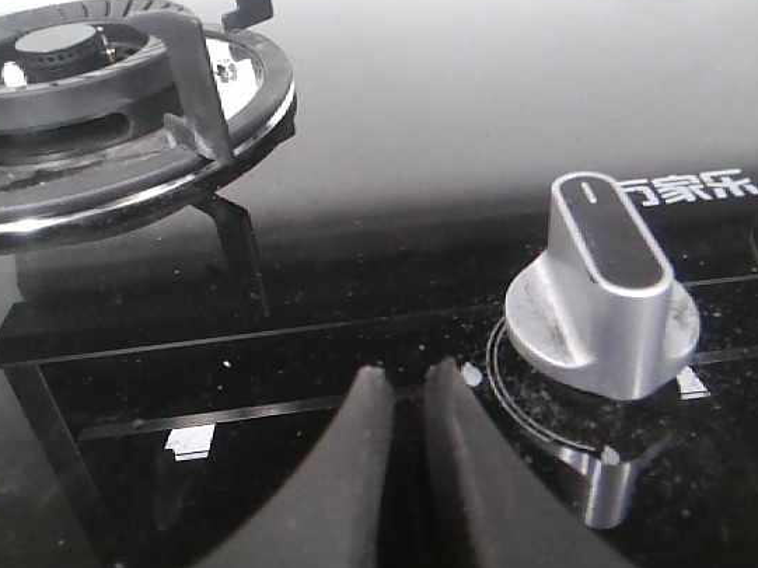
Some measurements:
Determine the physical width of the silver knob.
Answer:
about 4 cm
